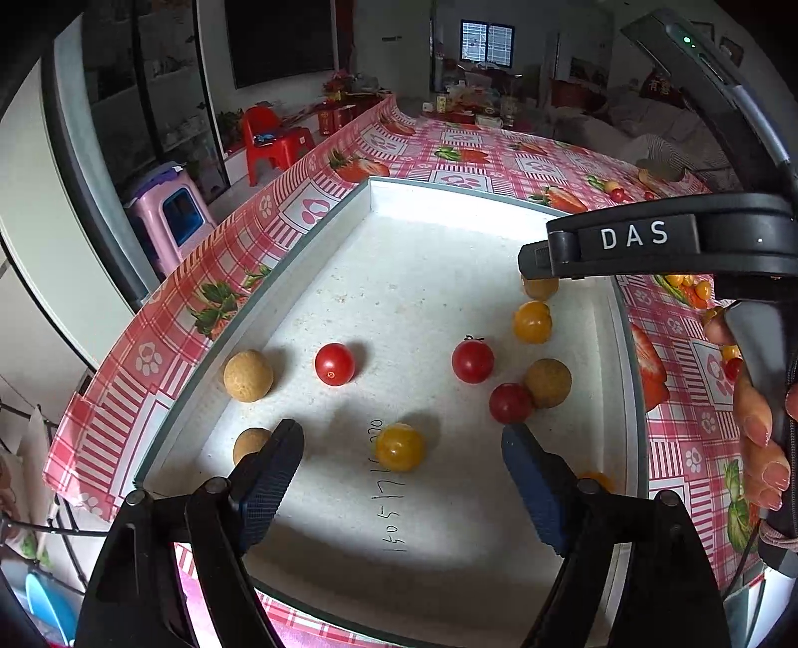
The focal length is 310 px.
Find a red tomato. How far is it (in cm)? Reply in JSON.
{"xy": [333, 358], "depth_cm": 14.4}
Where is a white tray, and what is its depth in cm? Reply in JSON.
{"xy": [408, 268], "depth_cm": 21.5}
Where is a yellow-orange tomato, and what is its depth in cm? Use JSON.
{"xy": [533, 318], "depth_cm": 15.6}
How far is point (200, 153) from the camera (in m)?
1.269
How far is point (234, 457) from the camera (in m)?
0.118
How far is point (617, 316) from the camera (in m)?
0.153
